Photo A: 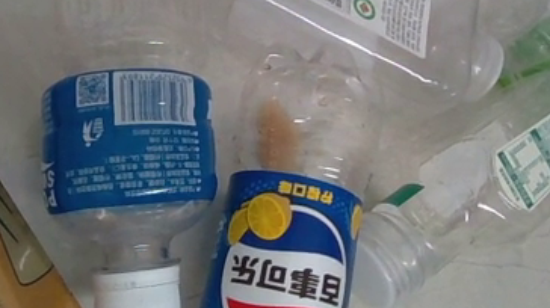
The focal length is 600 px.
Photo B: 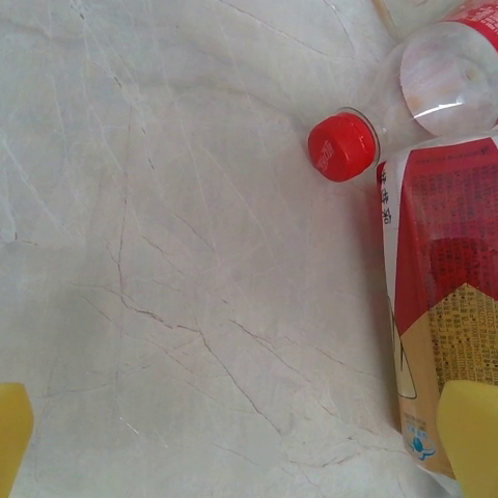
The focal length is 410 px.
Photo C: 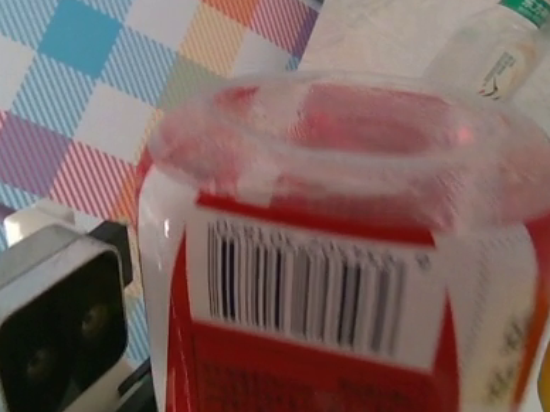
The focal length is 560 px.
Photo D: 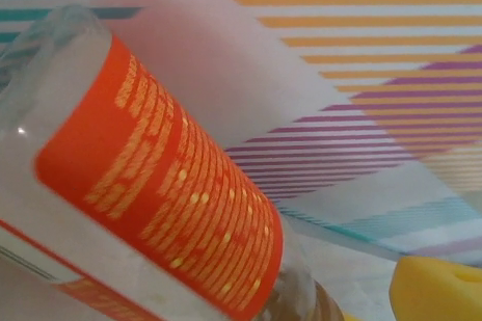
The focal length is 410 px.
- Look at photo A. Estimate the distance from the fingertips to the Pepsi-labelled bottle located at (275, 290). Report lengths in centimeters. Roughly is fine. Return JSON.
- {"answer_cm": 12}
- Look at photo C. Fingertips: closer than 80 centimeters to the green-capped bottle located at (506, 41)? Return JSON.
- {"answer": true}
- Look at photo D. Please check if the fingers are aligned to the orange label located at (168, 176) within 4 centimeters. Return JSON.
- {"answer": true}
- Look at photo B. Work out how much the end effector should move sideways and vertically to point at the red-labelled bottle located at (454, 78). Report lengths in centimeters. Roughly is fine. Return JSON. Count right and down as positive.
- {"right_cm": 10, "down_cm": -6}
